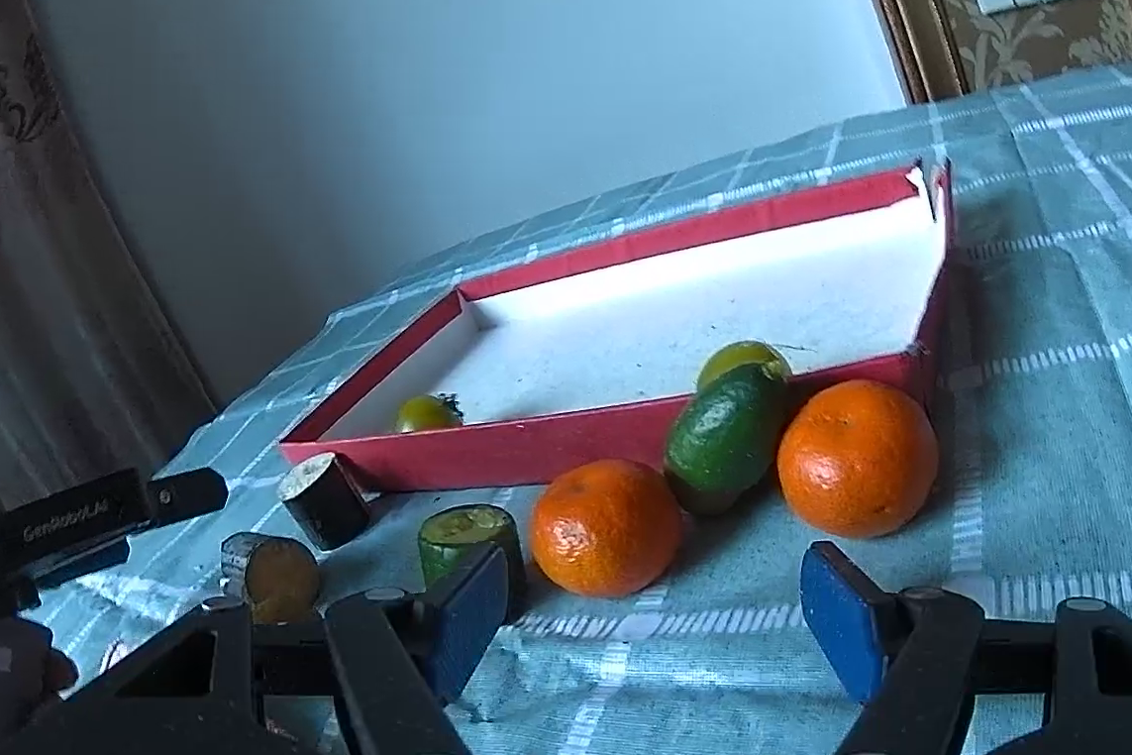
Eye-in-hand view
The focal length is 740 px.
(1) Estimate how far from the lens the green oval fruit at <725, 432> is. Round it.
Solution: 21 centimetres
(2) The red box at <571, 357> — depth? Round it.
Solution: 40 centimetres
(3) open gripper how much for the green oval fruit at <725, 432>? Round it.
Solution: 3 centimetres
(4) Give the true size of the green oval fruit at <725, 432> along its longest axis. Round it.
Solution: 5 centimetres
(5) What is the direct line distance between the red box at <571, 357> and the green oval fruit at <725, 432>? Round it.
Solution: 20 centimetres
